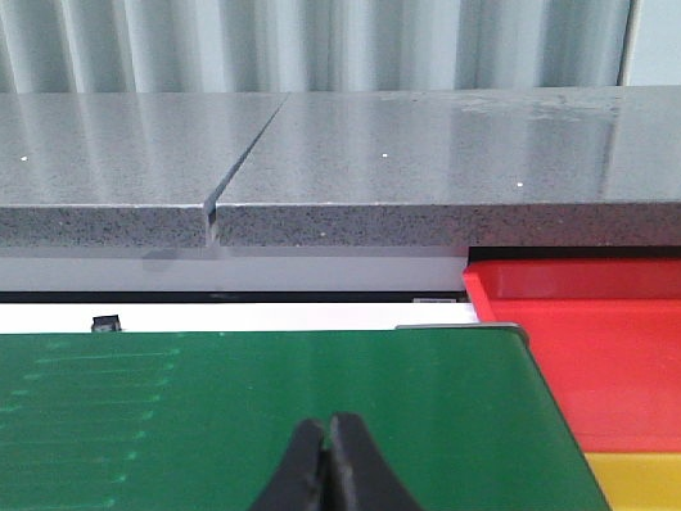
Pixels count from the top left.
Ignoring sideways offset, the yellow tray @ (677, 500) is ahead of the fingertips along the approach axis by 18 cm.
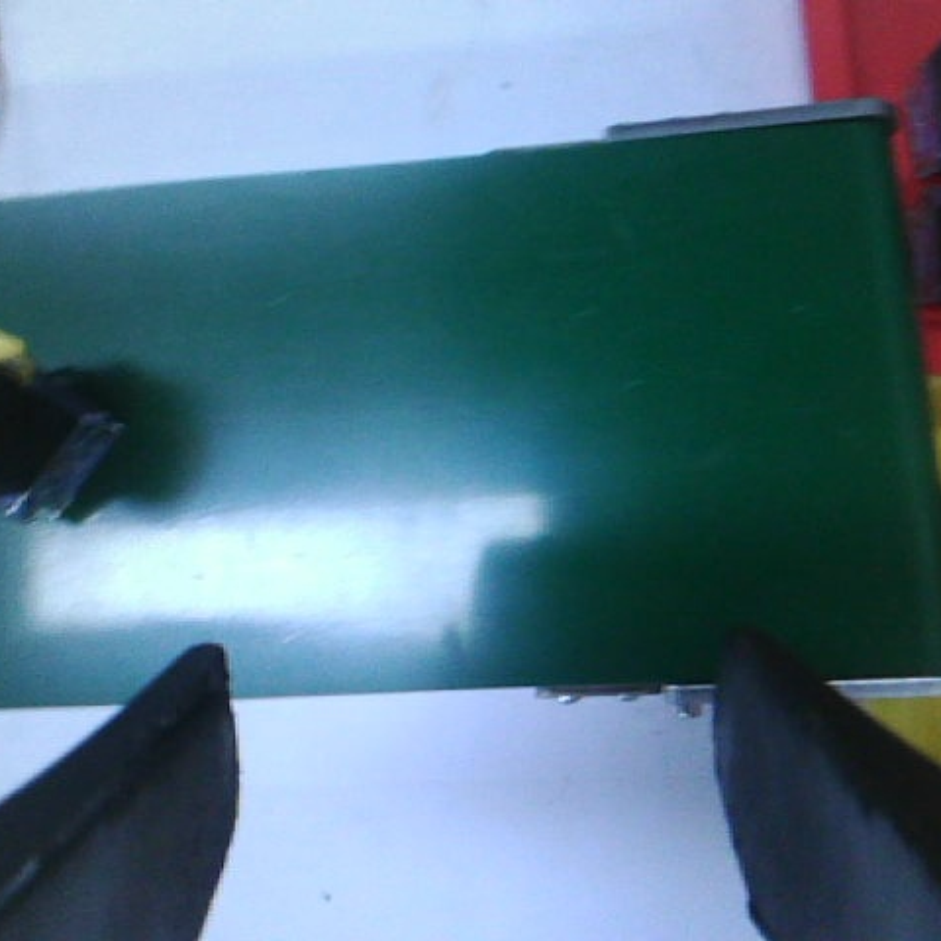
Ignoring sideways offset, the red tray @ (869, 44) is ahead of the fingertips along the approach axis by 26 cm.
